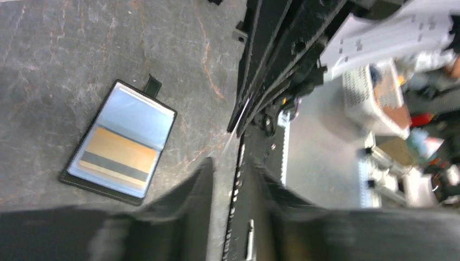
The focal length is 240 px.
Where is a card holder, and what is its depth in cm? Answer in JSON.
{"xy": [110, 156], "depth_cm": 30.7}
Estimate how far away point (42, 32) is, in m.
0.303
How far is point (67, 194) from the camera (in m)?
0.277
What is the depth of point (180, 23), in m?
0.448
